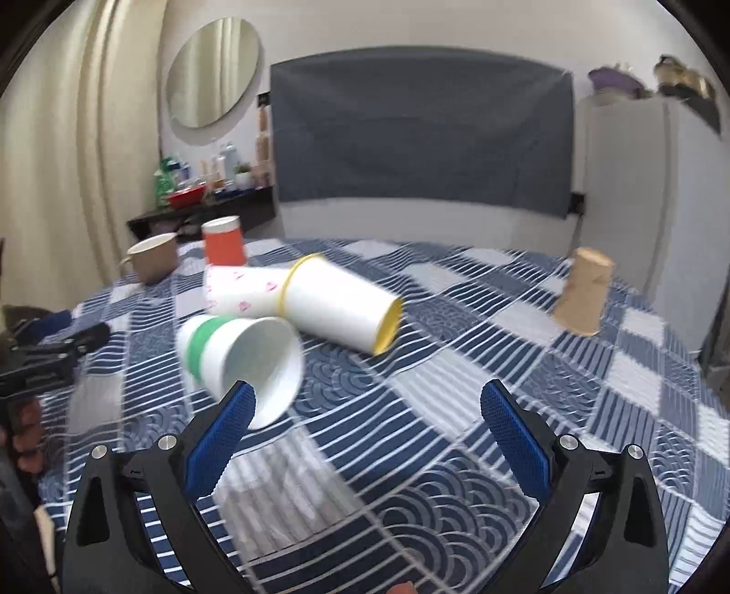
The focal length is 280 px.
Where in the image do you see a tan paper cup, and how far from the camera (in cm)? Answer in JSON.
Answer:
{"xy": [584, 293], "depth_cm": 23.8}

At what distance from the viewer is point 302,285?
235 millimetres

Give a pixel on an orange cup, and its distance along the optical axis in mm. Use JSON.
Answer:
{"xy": [224, 247], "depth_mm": 359}

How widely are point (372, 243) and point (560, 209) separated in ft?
2.709

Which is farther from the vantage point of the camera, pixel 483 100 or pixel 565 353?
pixel 483 100

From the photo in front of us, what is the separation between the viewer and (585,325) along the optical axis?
0.247 m

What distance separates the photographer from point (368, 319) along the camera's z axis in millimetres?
218

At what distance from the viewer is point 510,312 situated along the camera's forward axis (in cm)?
30.0

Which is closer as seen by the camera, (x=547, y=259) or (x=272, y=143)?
(x=547, y=259)

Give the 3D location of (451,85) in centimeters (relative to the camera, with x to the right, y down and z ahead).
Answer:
(30.1, -75.9, 71.6)

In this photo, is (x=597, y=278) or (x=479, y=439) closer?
(x=479, y=439)

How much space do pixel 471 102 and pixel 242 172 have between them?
932 millimetres

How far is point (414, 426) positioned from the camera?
0.583ft

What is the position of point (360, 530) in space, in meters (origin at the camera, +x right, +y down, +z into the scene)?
(-0.002, 0.120, 0.114)

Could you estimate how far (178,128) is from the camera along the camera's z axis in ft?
3.120

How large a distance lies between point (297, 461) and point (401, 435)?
0.229ft

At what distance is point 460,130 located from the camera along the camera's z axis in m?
0.792

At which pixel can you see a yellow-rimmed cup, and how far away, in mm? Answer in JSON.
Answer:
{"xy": [342, 311], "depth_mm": 226}

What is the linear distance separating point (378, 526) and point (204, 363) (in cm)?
14.2

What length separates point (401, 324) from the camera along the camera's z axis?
28.5cm

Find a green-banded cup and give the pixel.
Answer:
[237,354]

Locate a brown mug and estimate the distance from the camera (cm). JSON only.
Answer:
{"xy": [151, 263], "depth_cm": 37.3}
